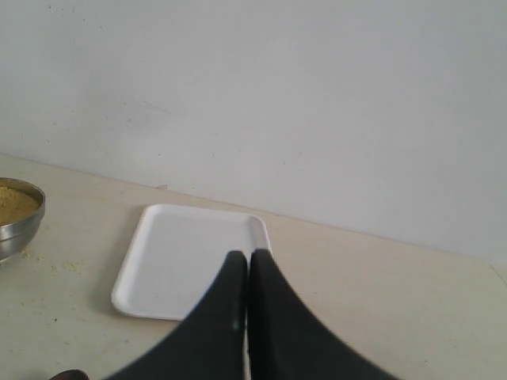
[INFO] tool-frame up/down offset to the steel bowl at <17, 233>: Down: 143 millimeters.
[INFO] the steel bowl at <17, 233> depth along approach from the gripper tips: 287 millimeters.
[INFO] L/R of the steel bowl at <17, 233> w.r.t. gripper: Left.
